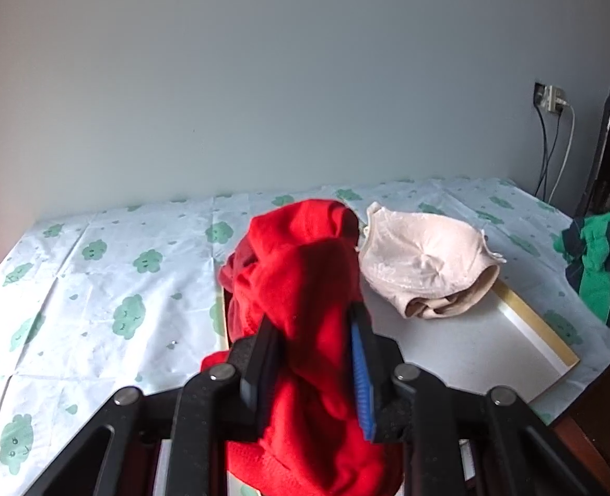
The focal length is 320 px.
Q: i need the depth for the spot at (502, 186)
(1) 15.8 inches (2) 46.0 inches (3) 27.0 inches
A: 3
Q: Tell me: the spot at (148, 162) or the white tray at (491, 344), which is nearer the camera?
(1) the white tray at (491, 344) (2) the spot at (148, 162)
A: 1
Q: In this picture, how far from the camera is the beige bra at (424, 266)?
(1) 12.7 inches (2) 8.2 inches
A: 1
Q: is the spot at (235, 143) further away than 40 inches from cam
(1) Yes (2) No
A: 2
